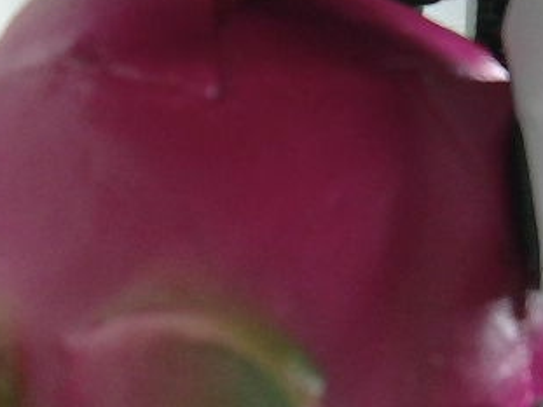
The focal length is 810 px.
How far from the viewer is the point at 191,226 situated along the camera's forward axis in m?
0.08

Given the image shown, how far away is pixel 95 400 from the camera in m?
0.08

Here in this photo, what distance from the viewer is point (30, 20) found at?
0.10m

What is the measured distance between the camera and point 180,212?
8.3cm

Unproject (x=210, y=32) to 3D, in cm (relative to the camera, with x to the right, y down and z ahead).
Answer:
(-0.7, -1.8, 8.7)

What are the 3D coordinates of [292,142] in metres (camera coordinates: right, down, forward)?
(0.002, -0.006, 0.083)

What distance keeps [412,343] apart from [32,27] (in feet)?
0.18

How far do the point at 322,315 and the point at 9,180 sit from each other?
1.40 inches

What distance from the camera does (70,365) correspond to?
81 millimetres

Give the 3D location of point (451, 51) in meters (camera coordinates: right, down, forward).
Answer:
(0.021, -0.018, 0.094)

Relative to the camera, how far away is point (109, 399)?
0.262 feet

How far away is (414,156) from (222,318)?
2.6 cm

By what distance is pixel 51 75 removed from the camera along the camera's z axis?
8.8cm

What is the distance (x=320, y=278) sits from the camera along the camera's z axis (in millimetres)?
81

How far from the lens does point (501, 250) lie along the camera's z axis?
3.45 inches

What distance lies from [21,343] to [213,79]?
0.03 meters
